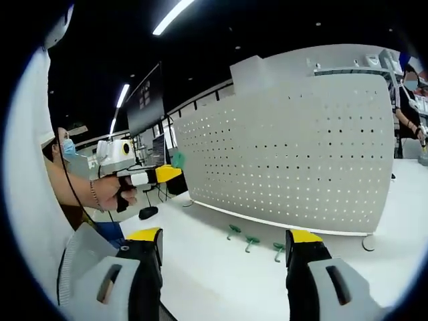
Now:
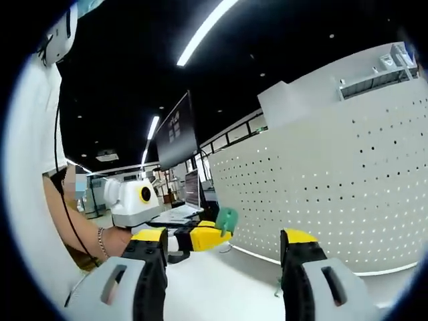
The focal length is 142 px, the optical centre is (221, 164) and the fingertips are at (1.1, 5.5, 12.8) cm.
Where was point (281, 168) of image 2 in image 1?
[244, 133]
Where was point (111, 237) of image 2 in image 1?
[101, 184]
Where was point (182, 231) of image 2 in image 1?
[150, 169]
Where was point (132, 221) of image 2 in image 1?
[117, 167]
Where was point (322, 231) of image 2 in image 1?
[280, 194]
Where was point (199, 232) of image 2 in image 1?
[161, 168]
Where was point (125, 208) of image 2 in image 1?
[112, 159]
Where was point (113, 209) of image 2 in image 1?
[102, 162]
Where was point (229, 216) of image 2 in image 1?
[179, 159]
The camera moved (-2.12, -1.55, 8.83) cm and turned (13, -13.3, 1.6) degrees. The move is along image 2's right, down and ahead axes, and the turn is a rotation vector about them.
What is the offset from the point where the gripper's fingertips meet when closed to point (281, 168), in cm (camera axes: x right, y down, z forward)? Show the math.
In image 1: (244, 133)
Lens distortion: too large to triangulate
Depth by eye ~ 29.3 cm
Right of the camera ~ 13.2 cm
Down from the camera ~ 0.8 cm
From the fingertips = (right, down, depth) - fingertips = (13.2, 0.8, 29.3) - (1.1, 5.5, 12.8) = (12.1, -4.7, 16.5) cm
If I closed now, would that point be between the fingertips? no
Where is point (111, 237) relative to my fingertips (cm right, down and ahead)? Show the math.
In image 1: (101, 184)
Lens distortion: too large to triangulate
Depth by eye ~ 14.4 cm
Right of the camera ~ -16.8 cm
Down from the camera ~ 11.0 cm
From the fingertips = (right, down, depth) - fingertips = (-16.8, 11.0, 14.4) - (1.1, 5.5, 12.8) = (-17.9, 5.5, 1.6) cm
If I closed now, would that point be between the fingertips? no
